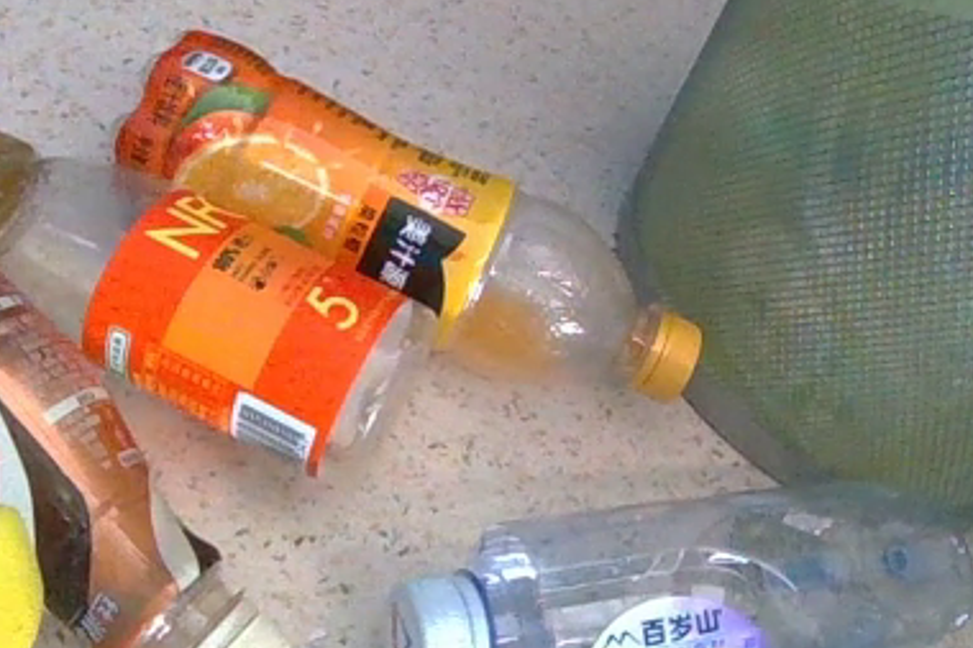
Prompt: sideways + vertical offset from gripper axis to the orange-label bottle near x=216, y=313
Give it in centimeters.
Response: Left: 8.3 centimeters, down: 7.6 centimeters.

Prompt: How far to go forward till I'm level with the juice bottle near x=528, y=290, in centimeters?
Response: Roughly 20.8 centimeters.

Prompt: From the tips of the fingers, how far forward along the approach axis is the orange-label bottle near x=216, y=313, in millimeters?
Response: Roughly 156 millimeters.

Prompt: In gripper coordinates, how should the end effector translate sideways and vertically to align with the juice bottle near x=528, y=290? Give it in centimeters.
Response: Right: 0.1 centimeters, down: 10.1 centimeters.

